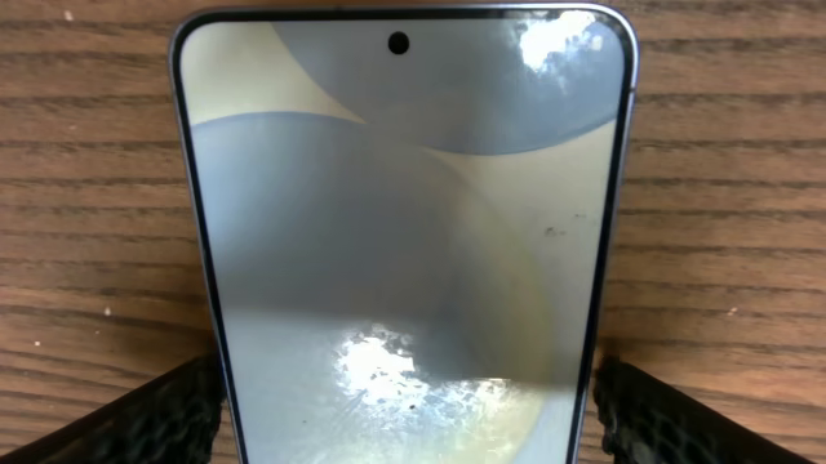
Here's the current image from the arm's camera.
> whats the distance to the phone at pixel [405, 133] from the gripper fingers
5.6 cm.
